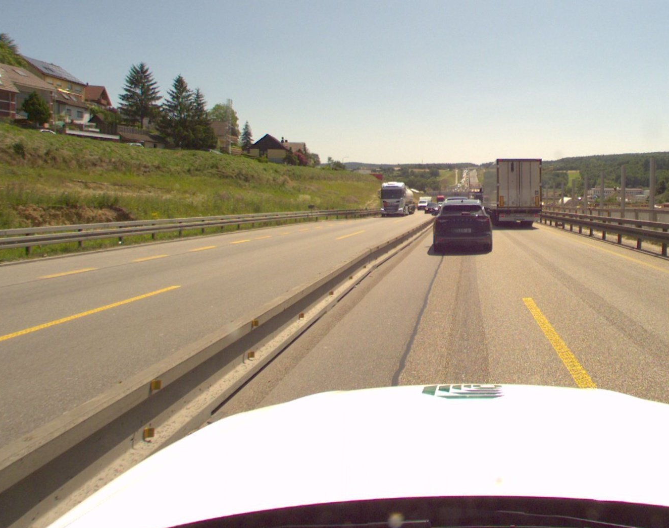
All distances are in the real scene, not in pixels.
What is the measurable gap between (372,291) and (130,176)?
63836 millimetres

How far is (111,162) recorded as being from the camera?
217ft

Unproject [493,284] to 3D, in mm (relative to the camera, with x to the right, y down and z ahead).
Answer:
(2914, 399, 8598)

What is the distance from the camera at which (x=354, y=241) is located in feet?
66.7

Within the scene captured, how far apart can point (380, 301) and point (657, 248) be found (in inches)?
448

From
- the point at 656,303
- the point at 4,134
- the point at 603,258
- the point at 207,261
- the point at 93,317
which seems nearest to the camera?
the point at 656,303

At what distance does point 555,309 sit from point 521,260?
19.3ft

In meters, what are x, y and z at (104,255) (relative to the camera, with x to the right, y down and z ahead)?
(-6.98, -0.39, 18.09)

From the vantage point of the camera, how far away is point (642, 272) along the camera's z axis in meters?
9.25

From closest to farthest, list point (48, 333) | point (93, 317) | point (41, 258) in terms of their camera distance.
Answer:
point (48, 333) < point (93, 317) < point (41, 258)

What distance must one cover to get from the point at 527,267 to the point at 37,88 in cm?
9179

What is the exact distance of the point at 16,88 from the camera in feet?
276

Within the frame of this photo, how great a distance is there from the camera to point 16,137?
56633 millimetres

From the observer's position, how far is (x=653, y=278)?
8.52 meters

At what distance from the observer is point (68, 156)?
60.1 m

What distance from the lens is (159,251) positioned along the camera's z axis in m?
18.9

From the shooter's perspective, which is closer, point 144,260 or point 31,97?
point 144,260

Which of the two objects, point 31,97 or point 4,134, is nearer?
point 4,134

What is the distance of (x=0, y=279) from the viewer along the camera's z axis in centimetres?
1292

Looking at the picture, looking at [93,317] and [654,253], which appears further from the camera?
[654,253]

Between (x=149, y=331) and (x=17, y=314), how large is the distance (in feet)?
9.58

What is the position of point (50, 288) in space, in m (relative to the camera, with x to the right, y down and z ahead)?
(-5.16, 0.36, 11.16)

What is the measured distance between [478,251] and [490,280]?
570 centimetres
